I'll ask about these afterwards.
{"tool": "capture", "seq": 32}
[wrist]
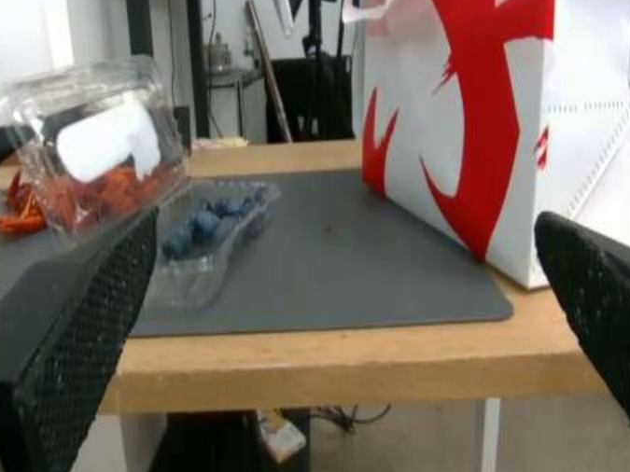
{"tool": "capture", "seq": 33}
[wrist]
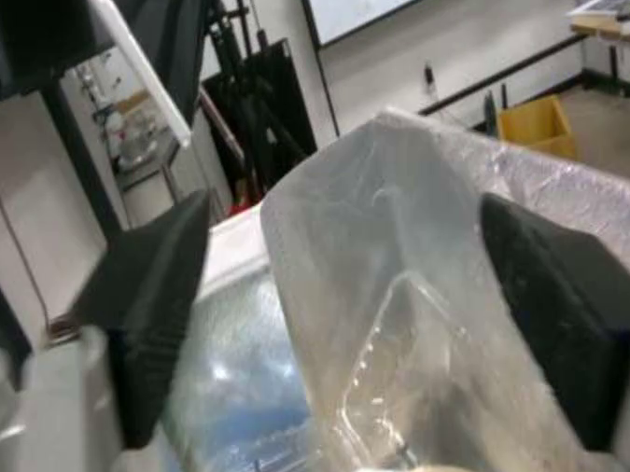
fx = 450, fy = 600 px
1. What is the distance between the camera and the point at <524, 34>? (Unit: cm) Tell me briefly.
274.7cm from the camera.
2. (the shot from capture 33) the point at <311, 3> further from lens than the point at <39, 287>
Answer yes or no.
Yes.
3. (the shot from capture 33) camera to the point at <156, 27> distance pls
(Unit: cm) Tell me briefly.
It's about 104.8cm away.
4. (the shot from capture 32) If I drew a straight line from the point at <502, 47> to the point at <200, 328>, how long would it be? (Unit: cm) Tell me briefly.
Roughly 25.3cm in a straight line.
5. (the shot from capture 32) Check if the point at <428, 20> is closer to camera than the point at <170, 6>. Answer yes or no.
Yes.
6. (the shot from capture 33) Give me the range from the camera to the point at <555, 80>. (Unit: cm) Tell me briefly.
About 287.0cm.
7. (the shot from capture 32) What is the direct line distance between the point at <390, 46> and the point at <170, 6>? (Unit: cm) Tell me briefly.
~102.6cm
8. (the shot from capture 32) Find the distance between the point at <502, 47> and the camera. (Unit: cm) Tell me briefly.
31.2cm from the camera.
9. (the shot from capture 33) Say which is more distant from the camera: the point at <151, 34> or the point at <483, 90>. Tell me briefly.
The point at <483, 90>, it's more distant.
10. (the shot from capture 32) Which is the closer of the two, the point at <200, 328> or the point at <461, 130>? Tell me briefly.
The point at <200, 328> is in front.
